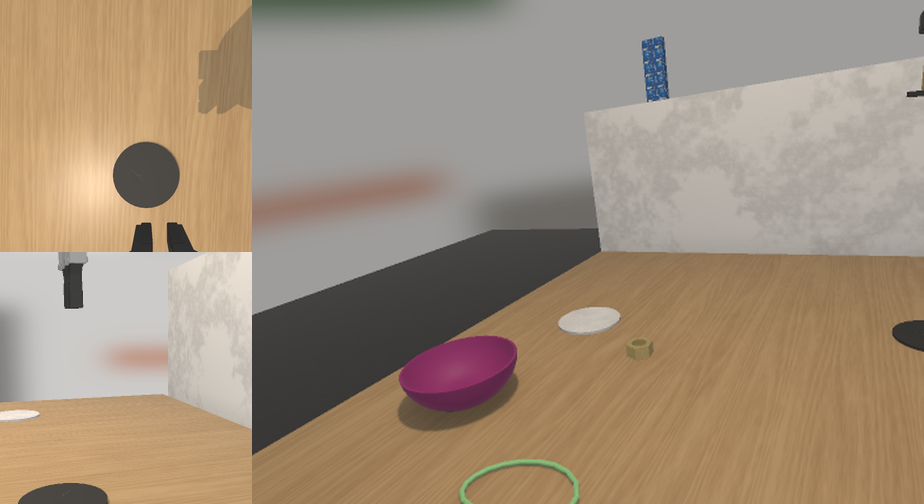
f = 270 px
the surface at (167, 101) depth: 35.4 cm
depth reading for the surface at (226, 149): 35.1 cm
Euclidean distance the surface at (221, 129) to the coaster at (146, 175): 11.6 cm
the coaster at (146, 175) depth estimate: 36.1 cm
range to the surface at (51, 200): 38.0 cm
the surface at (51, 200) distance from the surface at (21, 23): 24.1 cm
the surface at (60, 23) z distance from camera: 36.0 cm
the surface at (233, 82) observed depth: 34.4 cm
